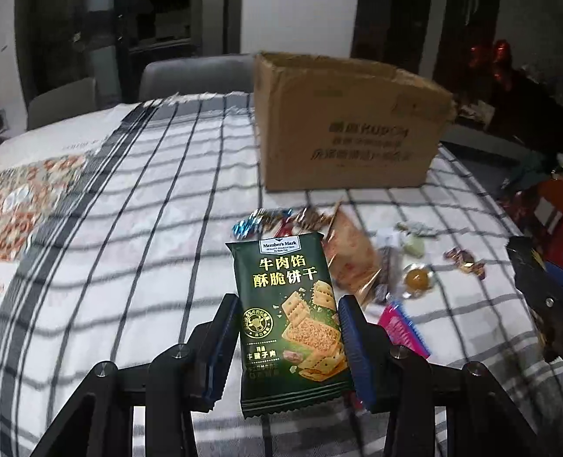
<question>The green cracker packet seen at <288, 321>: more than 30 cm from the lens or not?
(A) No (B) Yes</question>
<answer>A</answer>
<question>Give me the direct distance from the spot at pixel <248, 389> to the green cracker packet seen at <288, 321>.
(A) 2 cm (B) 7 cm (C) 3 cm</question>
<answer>C</answer>
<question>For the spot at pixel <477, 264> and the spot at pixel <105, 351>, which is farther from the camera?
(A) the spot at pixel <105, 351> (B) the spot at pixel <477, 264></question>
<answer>B</answer>
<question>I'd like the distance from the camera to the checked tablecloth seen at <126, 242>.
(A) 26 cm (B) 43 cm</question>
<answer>A</answer>
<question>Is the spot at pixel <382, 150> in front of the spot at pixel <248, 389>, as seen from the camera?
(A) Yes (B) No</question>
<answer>B</answer>
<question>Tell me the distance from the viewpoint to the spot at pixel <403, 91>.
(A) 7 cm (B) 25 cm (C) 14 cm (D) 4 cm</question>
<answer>B</answer>
